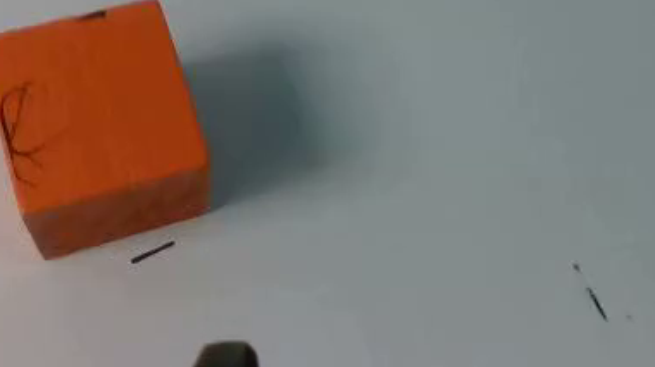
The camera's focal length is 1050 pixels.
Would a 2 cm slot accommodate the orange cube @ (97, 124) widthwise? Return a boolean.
False
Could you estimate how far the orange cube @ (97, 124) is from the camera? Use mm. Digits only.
276
